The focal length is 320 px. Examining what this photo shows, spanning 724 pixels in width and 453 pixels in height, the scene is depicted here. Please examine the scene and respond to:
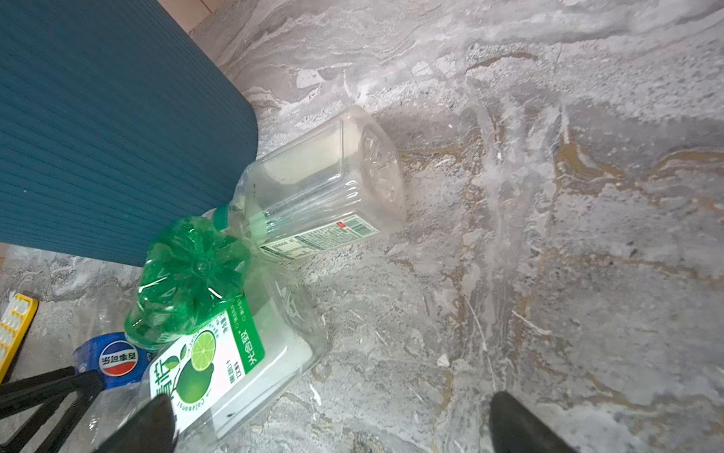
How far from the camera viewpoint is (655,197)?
157 mm

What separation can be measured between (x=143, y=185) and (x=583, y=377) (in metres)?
0.267

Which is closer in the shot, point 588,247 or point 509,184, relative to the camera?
point 588,247

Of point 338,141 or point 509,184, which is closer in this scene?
point 338,141

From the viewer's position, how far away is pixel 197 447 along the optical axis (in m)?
0.182

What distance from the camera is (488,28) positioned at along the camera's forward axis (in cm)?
22.5

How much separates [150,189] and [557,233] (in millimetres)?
251

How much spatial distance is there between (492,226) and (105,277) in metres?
0.407

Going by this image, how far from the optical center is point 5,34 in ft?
0.431

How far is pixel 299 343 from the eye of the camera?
17.1 cm

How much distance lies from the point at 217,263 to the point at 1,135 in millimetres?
121

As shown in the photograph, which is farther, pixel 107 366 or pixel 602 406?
pixel 107 366

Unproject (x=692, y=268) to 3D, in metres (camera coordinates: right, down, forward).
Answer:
(0.133, 0.016, 0.145)

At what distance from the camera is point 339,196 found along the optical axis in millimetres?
159

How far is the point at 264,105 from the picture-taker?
0.311 metres

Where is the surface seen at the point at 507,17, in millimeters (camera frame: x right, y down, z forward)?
(93, -128, 221)

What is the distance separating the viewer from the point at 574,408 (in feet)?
0.473

